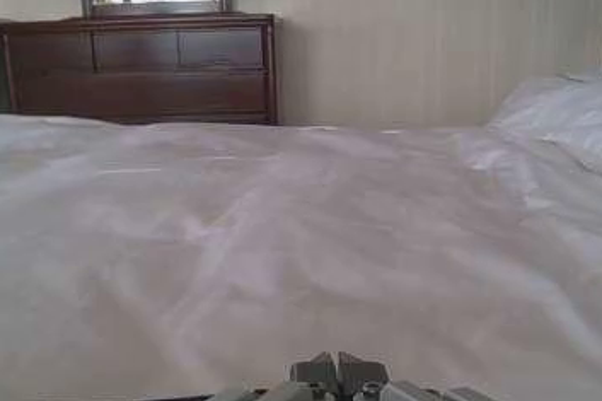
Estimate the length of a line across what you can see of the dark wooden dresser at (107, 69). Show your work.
Actual size ≈ 112.4 cm
Opposite edges: (7, 69), (273, 69)
Size in the image = 273 - 7 = 266 px
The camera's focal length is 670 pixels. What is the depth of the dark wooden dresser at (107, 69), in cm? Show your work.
Depth = focal length × actual size / size in the image = 670 × 112.4 / 266 = 283.1 cm
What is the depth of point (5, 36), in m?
2.766
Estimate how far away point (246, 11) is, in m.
3.177
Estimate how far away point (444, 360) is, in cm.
36.1
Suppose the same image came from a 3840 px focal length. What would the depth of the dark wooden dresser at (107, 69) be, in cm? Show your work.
Depth = focal length × actual size / size in the image = 3840 × 112.4 / 266 = 1622.6 cm
